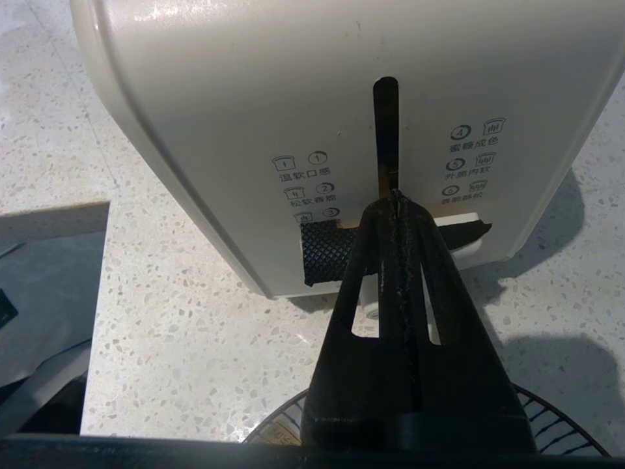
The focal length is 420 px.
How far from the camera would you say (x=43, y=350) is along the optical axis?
1.141 metres

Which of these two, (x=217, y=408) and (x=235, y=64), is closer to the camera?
(x=235, y=64)

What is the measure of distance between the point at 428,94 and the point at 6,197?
0.969 feet

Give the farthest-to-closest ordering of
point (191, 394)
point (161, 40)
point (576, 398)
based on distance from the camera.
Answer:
point (191, 394) > point (576, 398) > point (161, 40)

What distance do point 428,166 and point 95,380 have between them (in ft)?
0.687

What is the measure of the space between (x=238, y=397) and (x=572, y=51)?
0.205 meters

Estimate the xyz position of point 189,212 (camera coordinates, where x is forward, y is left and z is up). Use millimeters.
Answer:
(129, 36, 7)

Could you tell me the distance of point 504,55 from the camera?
8.1 centimetres

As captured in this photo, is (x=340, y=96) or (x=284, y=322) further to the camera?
(x=284, y=322)

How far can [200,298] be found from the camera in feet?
0.793

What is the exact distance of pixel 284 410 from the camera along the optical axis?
18.3cm

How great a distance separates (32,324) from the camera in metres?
1.186

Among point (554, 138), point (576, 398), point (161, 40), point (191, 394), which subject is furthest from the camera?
point (191, 394)

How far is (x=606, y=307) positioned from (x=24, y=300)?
1402 mm

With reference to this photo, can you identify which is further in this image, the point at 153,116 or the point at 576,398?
the point at 576,398

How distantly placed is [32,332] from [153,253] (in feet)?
3.759

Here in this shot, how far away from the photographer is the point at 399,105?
9.2cm

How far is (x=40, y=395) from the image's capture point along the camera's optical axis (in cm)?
88.9

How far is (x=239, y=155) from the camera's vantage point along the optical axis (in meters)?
0.106

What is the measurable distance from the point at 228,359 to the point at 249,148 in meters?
0.153

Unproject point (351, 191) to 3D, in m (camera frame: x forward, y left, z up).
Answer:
(0.121, -0.012, 0.013)

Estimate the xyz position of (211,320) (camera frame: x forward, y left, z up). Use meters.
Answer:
(0.236, 0.055, -0.047)

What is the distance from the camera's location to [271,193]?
12.1 cm
